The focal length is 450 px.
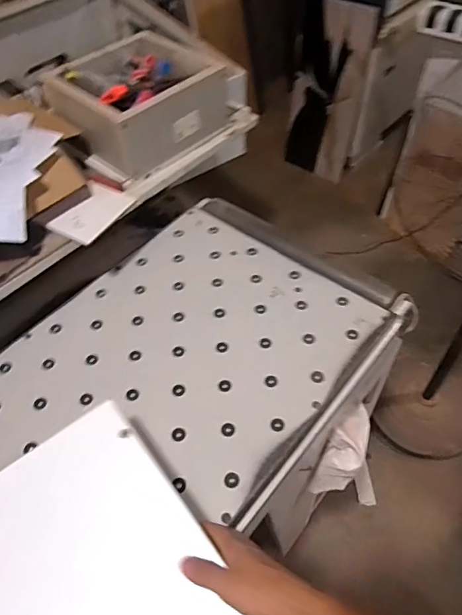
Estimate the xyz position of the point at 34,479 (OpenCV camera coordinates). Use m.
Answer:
(-0.232, 0.203, 0.530)

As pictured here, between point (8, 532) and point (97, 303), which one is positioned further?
point (97, 303)

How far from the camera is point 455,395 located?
1.622m

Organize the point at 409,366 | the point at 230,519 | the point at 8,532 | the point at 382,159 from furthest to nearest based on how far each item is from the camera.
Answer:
the point at 382,159 → the point at 409,366 → the point at 230,519 → the point at 8,532

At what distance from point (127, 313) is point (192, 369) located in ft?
0.554

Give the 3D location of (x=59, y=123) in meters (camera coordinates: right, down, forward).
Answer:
(-0.300, -0.323, 0.790)

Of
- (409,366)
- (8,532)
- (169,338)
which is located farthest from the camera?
(409,366)

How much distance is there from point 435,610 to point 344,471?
2.348ft

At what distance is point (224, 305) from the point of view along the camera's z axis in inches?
30.81

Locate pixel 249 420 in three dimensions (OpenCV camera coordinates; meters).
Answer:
(0.027, 0.164, 0.653)

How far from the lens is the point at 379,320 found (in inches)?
28.93

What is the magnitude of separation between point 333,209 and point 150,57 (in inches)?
48.98

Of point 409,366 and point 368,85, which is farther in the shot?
point 368,85

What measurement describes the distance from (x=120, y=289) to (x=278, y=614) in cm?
57.3

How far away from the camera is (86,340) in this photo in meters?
0.758

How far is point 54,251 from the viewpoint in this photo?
72.3 cm

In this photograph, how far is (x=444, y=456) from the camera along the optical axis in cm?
150.3

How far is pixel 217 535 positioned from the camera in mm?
480

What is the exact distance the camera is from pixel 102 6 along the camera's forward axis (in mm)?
1237

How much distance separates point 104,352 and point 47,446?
0.222m

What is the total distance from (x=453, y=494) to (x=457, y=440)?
0.575ft

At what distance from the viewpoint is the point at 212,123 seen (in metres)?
0.856

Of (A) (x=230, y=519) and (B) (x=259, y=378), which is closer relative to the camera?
(A) (x=230, y=519)
